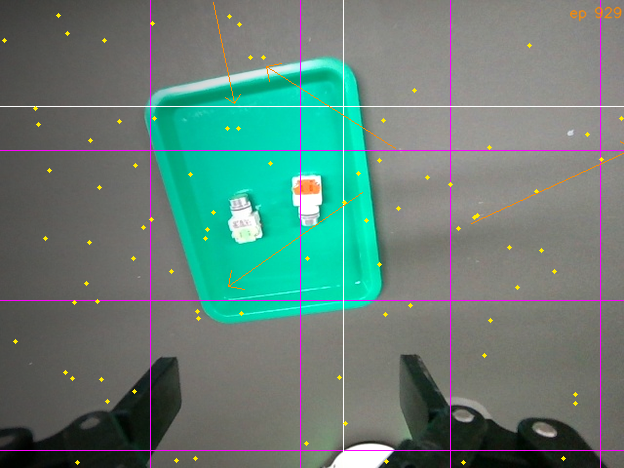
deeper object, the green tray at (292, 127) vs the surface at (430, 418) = The green tray at (292, 127)
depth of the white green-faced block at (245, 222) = 50.5 cm
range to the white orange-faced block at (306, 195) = 48.8 cm
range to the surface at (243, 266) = 55.9 cm
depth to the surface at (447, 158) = 49.4 cm
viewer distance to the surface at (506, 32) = 44.1 cm
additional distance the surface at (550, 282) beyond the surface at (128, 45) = 8.2 cm
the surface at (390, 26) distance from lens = 44.5 cm
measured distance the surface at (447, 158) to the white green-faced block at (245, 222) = 27.9 cm
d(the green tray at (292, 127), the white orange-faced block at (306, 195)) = 9.0 cm
